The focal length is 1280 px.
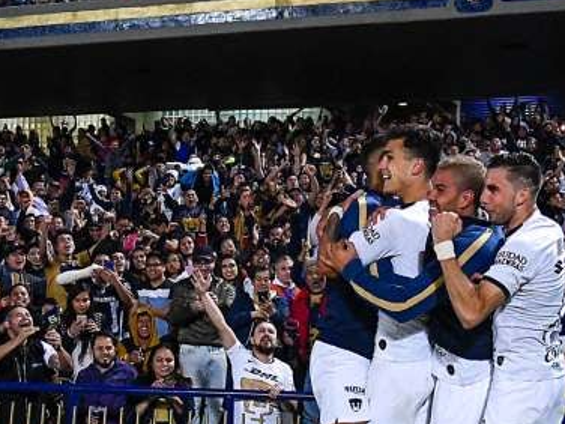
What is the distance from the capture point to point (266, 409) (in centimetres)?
967

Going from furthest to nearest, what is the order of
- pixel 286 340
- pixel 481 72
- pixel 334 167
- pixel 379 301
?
pixel 481 72, pixel 334 167, pixel 286 340, pixel 379 301

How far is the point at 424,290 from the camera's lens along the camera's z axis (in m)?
6.15

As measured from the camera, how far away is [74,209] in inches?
697

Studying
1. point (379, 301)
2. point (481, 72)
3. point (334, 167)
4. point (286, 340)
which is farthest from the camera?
point (481, 72)

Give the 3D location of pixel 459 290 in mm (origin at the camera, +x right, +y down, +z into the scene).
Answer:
(827, 369, 5957)

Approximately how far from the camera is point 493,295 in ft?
19.5

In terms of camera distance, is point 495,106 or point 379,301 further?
point 495,106

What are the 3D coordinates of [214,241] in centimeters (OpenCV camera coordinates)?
(-77, 33, 1453)

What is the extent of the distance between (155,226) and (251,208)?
124 centimetres

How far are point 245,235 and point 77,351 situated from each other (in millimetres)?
4573

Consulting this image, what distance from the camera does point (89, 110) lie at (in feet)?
101

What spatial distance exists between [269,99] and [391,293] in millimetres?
22976

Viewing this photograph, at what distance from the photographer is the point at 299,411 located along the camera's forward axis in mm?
9315

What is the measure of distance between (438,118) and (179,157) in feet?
15.4

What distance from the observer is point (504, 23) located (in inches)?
858

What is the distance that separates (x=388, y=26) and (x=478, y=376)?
54.2 ft

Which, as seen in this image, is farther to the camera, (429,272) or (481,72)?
(481,72)

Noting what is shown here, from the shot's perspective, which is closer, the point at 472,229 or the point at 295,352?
the point at 472,229

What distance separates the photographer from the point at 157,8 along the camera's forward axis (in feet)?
77.5

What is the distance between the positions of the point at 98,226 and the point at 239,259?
2142mm

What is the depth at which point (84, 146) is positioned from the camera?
23272mm

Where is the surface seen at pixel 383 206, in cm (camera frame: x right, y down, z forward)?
(51, -3, 643)
